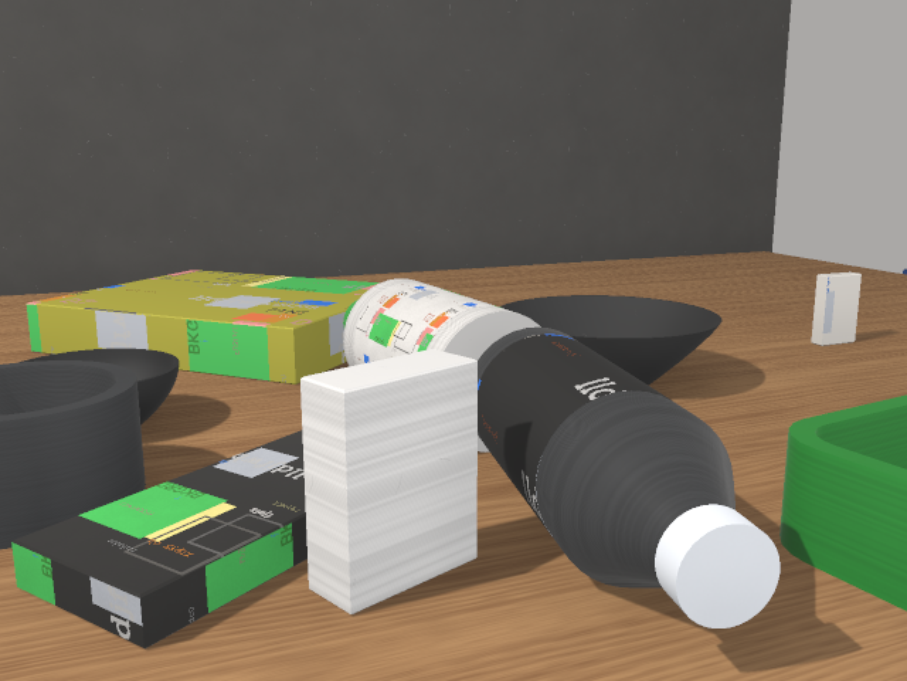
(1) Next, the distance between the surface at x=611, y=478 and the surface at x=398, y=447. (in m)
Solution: 0.066
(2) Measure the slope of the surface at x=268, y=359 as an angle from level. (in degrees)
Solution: 90
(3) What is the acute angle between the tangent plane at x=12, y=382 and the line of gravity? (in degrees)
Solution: 0
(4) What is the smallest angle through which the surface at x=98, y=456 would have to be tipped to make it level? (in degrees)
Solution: 90
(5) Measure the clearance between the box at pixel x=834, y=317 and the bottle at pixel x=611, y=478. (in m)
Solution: 0.296
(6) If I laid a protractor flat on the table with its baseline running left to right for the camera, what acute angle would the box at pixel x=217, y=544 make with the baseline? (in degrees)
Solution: 56
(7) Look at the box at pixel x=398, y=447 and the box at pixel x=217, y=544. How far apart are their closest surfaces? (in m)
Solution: 0.015
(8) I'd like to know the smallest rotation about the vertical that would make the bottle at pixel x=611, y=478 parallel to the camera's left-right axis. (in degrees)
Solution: 78
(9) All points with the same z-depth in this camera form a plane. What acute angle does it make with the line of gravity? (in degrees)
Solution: 13
